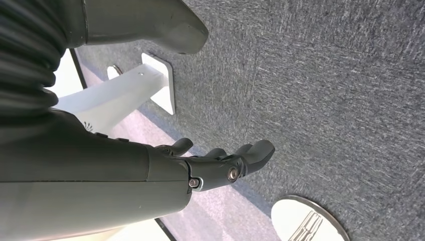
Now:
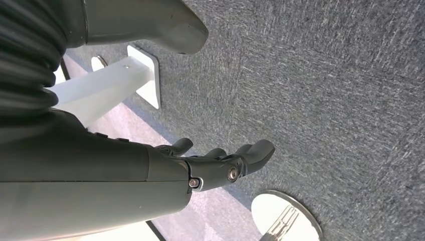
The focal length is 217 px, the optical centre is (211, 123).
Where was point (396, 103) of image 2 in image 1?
out of view
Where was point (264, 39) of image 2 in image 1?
[281, 38]
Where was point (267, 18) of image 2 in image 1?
[283, 16]
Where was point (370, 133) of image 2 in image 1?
[402, 132]
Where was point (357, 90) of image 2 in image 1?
[385, 85]
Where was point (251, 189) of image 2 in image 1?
[271, 194]
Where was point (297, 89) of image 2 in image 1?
[317, 88]
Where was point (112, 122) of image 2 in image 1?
[127, 130]
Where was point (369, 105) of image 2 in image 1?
[399, 100]
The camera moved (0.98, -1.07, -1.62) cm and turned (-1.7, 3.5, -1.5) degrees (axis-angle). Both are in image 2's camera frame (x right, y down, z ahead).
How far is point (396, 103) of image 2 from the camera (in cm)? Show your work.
In image 1: out of view, so can't triangulate
Depth by eye ≈ 47.7 cm
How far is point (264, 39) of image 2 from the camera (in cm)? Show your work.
In image 1: (281, 38)
Lens distortion: small
Corrected for the turn = (281, 38) rotated by (1.7, -3.5, 1.5) degrees = (270, 34)
Parallax in x = 270 − 264 = 6 px, too small to triangulate
Depth by eye ≈ 64.7 cm
